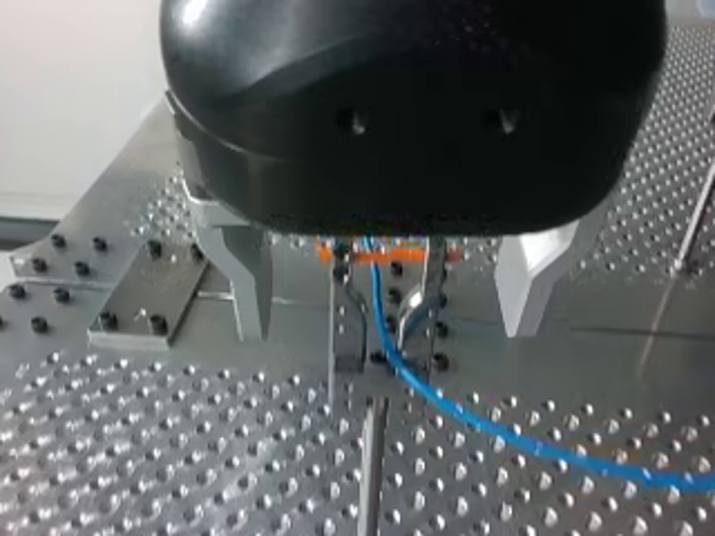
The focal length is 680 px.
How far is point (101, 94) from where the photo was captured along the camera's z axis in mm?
1658

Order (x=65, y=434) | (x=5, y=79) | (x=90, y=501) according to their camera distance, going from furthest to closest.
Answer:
(x=5, y=79) > (x=65, y=434) > (x=90, y=501)

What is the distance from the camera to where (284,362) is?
1.280ft

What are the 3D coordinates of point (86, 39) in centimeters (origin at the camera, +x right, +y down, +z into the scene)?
(-63.0, -53.1, 158.0)

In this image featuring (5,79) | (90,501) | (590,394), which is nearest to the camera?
(90,501)

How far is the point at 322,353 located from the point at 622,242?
250 millimetres

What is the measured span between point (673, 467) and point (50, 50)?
1661mm

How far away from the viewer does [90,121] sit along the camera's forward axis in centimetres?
170.4

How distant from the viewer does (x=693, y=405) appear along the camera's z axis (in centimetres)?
37.3

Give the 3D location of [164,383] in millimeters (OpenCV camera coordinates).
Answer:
(-109, 65, 377)

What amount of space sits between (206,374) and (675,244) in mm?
349

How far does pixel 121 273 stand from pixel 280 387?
157 millimetres

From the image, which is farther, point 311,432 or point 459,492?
point 311,432

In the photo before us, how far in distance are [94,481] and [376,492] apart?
152 millimetres

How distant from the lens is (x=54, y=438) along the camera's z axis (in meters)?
0.339

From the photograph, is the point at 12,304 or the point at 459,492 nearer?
the point at 459,492

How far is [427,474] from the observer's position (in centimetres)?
32.8

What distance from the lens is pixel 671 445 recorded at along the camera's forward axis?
1.150 feet

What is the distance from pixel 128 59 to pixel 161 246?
50.54 inches

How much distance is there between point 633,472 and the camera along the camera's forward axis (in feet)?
1.075

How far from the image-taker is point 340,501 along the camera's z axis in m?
0.315

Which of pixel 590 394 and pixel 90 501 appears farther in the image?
pixel 590 394

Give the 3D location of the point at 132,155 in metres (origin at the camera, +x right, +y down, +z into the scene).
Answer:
(-0.200, -0.100, 0.602)
